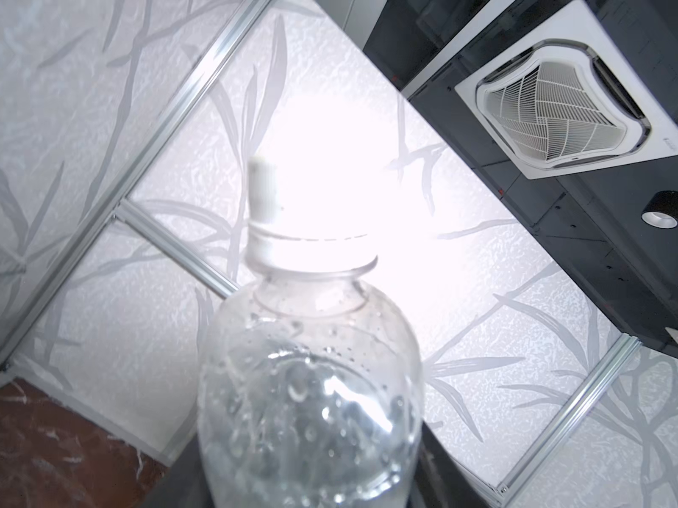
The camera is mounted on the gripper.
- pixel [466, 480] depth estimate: 0.063 m
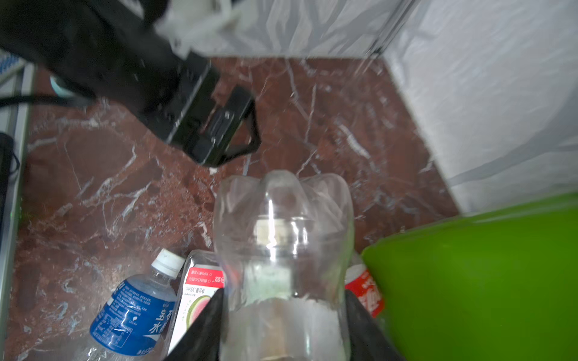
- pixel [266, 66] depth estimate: 0.430 m
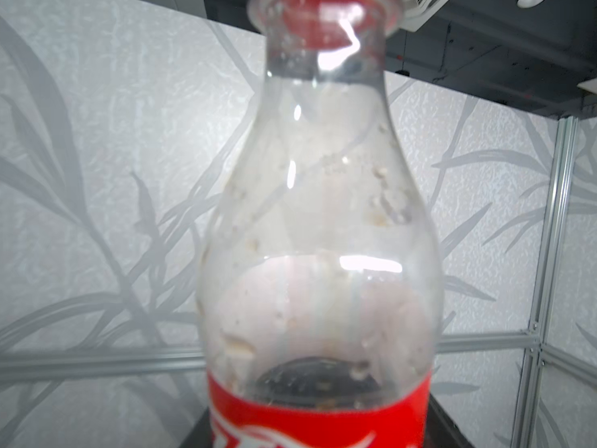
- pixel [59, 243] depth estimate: 0.464 m
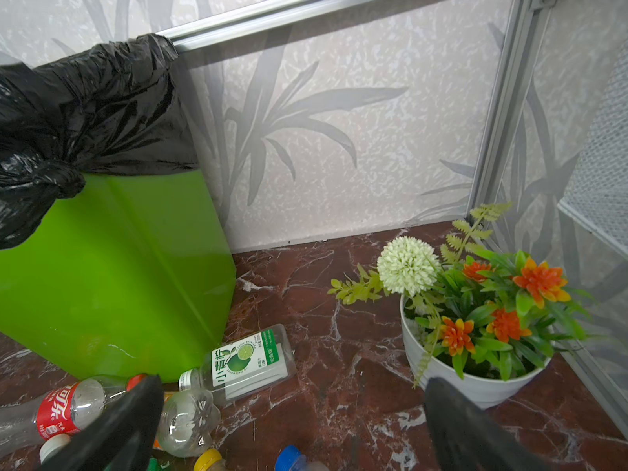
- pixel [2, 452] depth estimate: 0.317 m
